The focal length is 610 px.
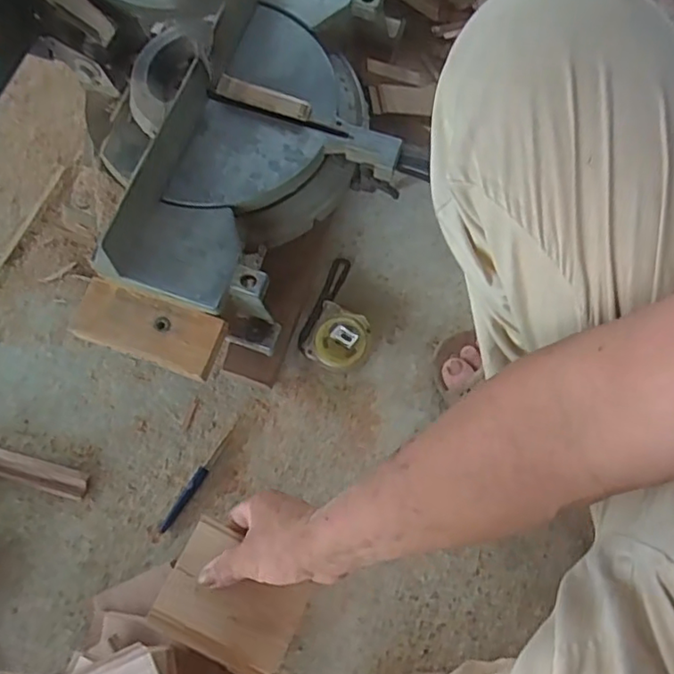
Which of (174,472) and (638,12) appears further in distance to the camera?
(174,472)

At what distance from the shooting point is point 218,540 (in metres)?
0.55

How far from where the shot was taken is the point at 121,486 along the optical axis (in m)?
0.62

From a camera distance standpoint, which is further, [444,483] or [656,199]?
[444,483]

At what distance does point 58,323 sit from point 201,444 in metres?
0.21

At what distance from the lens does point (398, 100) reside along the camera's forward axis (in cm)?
74.4

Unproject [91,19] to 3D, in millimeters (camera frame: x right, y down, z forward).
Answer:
(-229, -297, 572)

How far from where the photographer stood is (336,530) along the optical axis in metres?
0.46

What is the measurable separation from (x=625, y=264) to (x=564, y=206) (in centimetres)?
4.5

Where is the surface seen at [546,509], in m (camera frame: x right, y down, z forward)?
(0.119, 0.098, 0.348)

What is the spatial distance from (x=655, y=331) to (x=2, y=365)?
2.073ft

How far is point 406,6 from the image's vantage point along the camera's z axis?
0.78 m

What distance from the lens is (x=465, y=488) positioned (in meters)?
0.37

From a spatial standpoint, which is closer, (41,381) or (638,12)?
(638,12)

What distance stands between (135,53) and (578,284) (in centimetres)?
53.3

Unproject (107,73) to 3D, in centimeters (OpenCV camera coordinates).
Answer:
(-23.1, -26.5, 61.6)

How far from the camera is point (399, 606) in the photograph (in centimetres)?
59.2

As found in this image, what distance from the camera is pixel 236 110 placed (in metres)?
0.64

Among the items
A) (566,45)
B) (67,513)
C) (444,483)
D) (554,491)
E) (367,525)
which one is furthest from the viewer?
(67,513)

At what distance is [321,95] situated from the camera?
0.65 m

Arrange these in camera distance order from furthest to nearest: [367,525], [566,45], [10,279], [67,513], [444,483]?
[10,279]
[67,513]
[367,525]
[444,483]
[566,45]

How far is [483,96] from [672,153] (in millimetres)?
100

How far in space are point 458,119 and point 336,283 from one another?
368 mm
